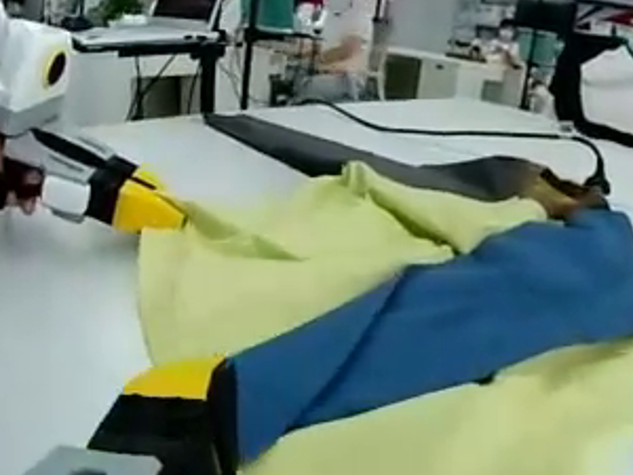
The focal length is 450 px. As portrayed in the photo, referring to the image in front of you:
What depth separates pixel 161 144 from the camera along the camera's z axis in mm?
512

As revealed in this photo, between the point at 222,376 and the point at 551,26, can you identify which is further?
the point at 551,26

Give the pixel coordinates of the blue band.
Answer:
(446, 315)

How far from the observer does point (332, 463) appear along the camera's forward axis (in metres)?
0.143

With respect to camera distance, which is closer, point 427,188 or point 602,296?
point 602,296

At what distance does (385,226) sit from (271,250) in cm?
9.2

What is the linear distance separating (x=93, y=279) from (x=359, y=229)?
0.184 metres

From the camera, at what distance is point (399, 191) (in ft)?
1.204

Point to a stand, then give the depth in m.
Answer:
(209, 79), 0.926 m

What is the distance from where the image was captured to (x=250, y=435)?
0.158 m

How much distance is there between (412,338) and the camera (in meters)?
0.212

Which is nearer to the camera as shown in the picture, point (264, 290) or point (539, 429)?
point (539, 429)

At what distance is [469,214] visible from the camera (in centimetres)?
33.1

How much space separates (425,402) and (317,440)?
45 mm

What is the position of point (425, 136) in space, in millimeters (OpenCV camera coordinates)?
(165, -156, 656)

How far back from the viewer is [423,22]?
576.8cm

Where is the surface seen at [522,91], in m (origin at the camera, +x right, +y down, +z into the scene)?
(1.850, -1.323, 3.585)

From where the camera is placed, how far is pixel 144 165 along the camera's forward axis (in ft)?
1.444

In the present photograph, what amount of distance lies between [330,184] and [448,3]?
619.3cm
